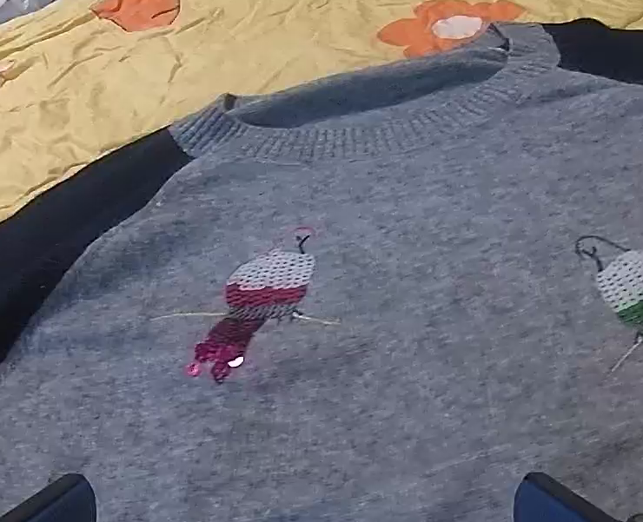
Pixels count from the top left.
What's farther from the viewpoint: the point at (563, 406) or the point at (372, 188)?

point at (372, 188)

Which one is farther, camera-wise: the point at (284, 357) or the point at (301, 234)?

point at (301, 234)

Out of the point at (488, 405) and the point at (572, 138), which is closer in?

point at (488, 405)

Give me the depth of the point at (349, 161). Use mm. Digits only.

301

